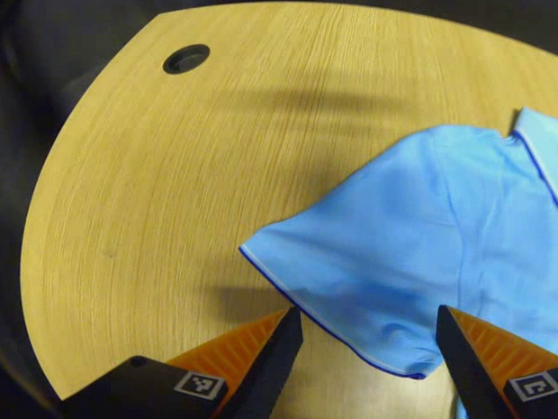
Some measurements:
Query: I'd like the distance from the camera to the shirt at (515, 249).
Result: Around 15.5 centimetres.
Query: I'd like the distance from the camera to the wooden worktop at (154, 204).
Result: Around 22.0 centimetres.
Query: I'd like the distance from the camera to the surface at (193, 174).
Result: Around 22.4 centimetres.
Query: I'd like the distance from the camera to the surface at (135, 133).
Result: Around 25.2 centimetres.
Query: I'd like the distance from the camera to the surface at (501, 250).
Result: Around 15.8 centimetres.
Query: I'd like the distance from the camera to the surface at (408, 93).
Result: Around 22.4 centimetres.
